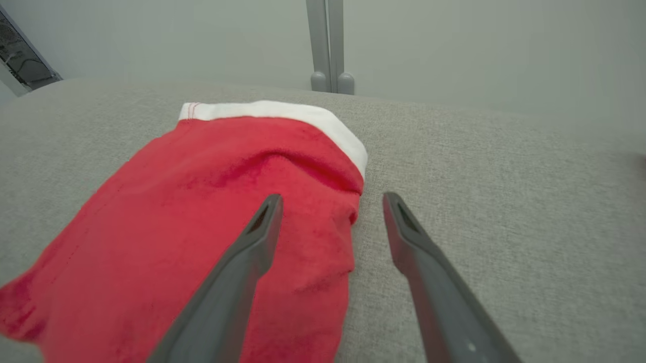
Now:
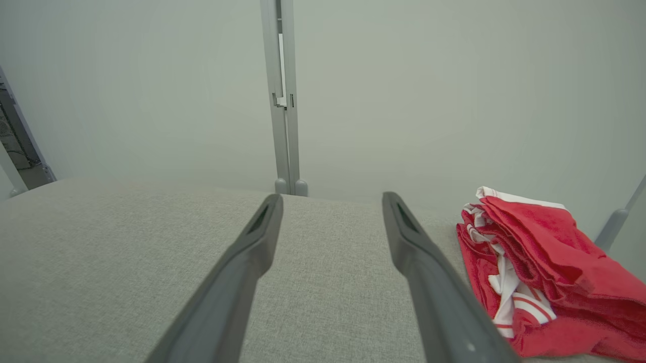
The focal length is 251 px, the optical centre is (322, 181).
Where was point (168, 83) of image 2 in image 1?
out of view
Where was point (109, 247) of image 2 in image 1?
[69, 186]
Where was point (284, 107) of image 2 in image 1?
out of view
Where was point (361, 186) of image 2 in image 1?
[432, 80]
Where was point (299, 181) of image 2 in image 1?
[342, 75]
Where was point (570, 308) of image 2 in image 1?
out of view
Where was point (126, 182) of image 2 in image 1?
[110, 82]
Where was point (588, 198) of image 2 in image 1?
out of view
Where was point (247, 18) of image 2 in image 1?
out of view
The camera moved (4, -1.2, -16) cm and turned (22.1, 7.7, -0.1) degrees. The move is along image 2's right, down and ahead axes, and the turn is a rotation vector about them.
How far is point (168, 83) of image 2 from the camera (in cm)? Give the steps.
In image 1: out of view, so can't triangulate
Depth ~ 72.3 cm
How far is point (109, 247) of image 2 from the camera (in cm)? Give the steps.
In image 1: (69, 186)
Lens distortion: too large to triangulate
Depth ~ 31.6 cm
